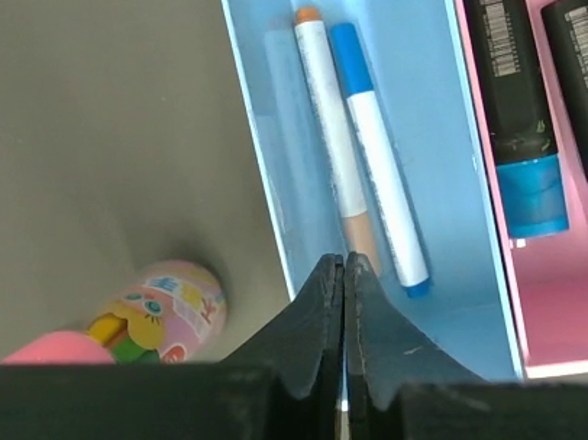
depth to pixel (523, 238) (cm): 22.9
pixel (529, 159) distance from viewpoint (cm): 21.9
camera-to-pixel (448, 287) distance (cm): 25.3
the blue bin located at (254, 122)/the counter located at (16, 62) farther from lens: counter
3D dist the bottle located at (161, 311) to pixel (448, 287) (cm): 12.4
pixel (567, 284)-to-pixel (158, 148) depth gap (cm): 4.8
